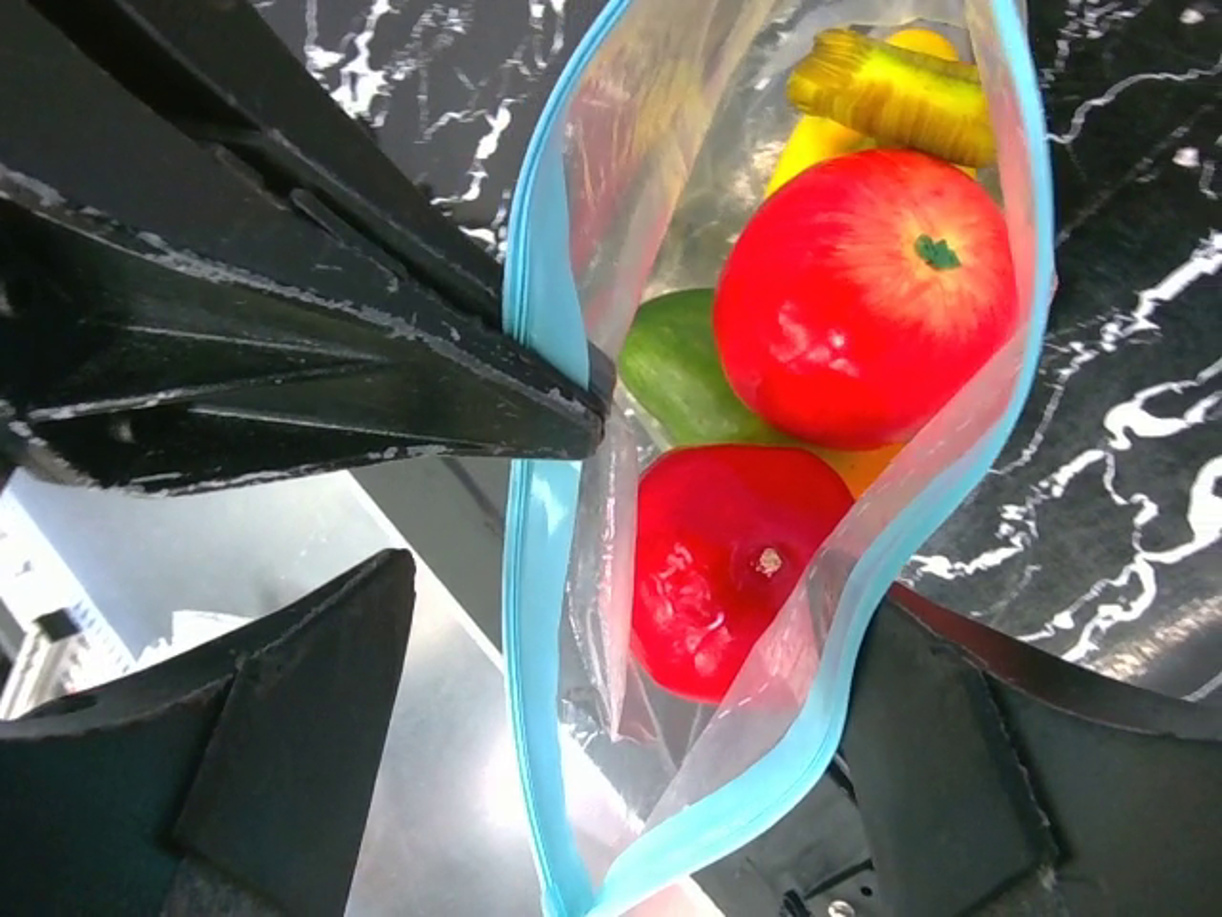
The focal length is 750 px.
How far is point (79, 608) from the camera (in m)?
0.679
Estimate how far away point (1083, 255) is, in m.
0.299
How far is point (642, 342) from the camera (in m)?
0.250
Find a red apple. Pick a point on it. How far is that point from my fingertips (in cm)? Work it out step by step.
Where the fingertips would meet: pixel (609, 564), depth ≈ 14.9 cm
Red apple: pixel (867, 295), depth ≈ 17.2 cm
Ahead = object depth - fingertip depth = 17.2 - 14.9 = 2.3 cm
Right of the fingertips ≈ 5.9 cm
Down from the fingertips ≈ -5.9 cm
Total distance = √(ahead² + right² + down²) = √(2.3² + 5.9² + (-5.9)²) = 8.7 cm
